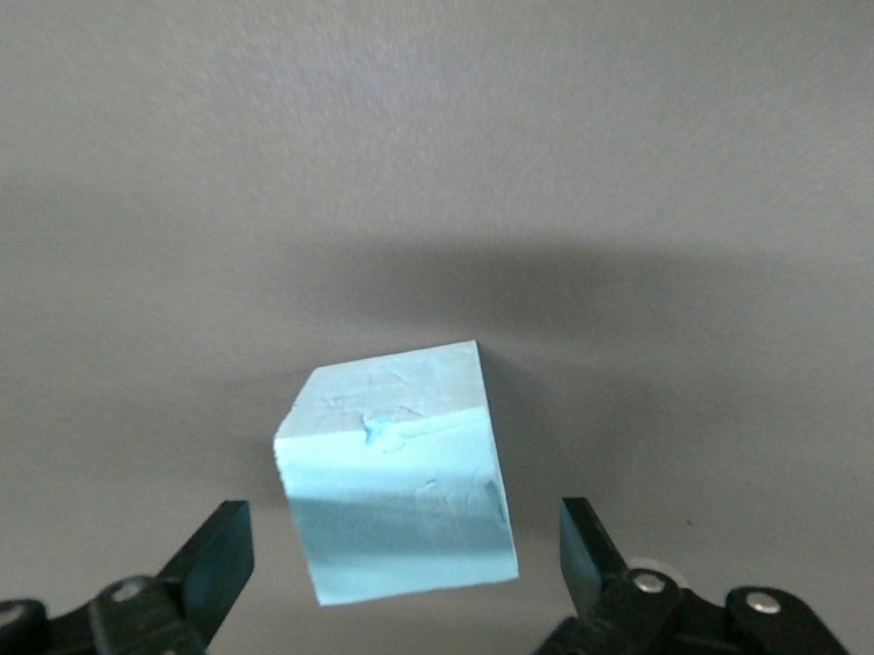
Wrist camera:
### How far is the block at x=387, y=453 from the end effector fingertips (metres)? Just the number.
0.042

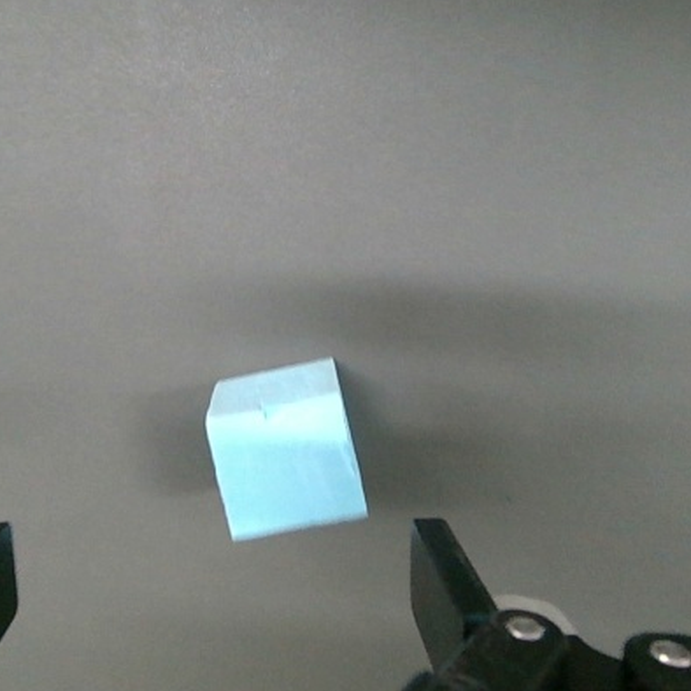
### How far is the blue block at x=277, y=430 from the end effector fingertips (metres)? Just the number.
0.125

